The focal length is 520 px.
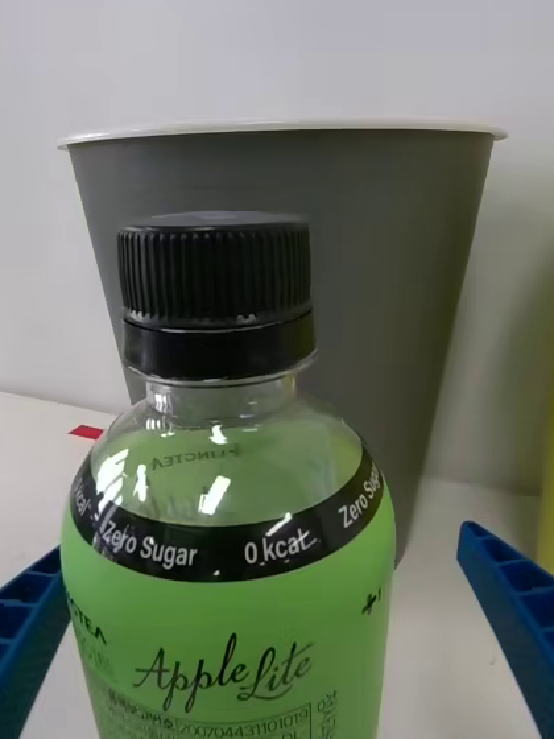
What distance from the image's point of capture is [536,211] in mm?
299

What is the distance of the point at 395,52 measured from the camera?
0.959ft

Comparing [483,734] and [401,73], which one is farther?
[401,73]

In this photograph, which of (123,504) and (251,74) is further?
(251,74)

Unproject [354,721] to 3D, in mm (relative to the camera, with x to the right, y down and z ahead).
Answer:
(14, 64, 91)

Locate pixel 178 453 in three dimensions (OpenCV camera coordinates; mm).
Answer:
(-15, 13, 79)

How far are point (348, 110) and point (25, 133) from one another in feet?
0.844

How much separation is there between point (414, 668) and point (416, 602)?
42 mm

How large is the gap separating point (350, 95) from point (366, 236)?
0.570ft

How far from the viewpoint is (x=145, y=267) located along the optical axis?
7.3 centimetres

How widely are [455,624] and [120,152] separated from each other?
26.2cm

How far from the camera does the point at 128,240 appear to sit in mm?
74

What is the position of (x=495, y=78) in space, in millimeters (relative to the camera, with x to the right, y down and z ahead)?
(116, -155, 280)

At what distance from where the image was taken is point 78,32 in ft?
1.170

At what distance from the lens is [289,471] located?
0.258 feet

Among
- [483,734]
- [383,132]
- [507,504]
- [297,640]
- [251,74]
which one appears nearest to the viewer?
[297,640]

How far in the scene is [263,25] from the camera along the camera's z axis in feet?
1.022

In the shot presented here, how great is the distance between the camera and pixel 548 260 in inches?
12.07

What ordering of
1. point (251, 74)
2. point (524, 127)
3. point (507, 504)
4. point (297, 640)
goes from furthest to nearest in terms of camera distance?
point (507, 504) → point (251, 74) → point (524, 127) → point (297, 640)

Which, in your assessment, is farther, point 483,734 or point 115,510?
point 483,734

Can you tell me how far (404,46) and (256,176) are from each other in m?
0.190

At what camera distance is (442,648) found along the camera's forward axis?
24.5 centimetres

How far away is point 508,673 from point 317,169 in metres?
0.234
